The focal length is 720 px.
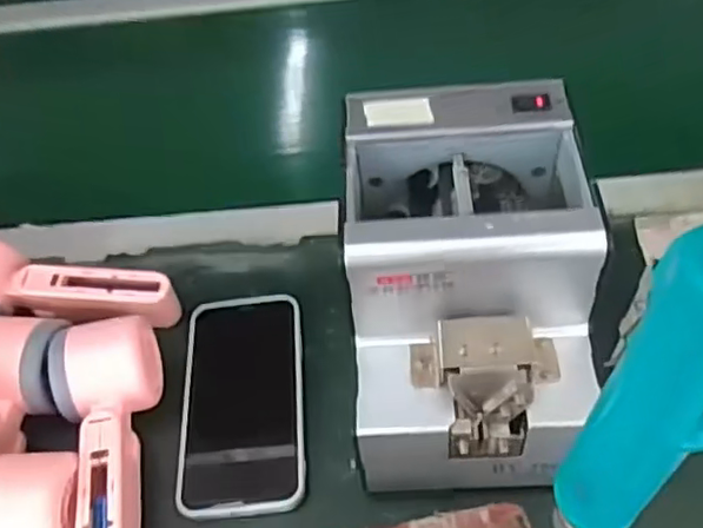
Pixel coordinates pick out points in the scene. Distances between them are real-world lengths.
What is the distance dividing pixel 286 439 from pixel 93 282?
0.543ft

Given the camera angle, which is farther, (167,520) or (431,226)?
(167,520)

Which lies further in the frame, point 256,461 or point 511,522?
point 256,461

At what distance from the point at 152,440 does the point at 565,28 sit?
2.458 ft

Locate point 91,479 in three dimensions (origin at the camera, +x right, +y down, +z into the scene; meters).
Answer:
(-0.140, 0.116, 0.388)

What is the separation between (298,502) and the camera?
1.351 feet

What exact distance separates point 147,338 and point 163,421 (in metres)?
0.05

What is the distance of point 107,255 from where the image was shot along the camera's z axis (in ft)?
1.76

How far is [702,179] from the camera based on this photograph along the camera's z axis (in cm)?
52.6

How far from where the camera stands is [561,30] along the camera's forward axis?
92.2cm

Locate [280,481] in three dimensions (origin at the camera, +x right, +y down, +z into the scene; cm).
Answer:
(-4.1, 12.6, 41.5)

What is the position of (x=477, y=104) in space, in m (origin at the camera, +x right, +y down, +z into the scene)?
(0.068, -0.086, 0.386)

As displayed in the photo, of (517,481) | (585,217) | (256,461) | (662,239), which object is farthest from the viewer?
(662,239)

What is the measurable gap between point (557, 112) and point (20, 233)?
42.0 centimetres

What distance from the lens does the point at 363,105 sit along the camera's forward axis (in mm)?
393

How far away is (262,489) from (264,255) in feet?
0.57

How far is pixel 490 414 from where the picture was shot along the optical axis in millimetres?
350

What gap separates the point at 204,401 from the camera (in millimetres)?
448

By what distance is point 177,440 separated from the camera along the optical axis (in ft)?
1.42

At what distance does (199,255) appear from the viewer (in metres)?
0.53

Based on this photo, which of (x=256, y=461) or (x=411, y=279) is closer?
(x=411, y=279)

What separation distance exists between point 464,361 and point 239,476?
0.16 metres

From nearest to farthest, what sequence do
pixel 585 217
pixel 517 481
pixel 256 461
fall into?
pixel 585 217 → pixel 517 481 → pixel 256 461
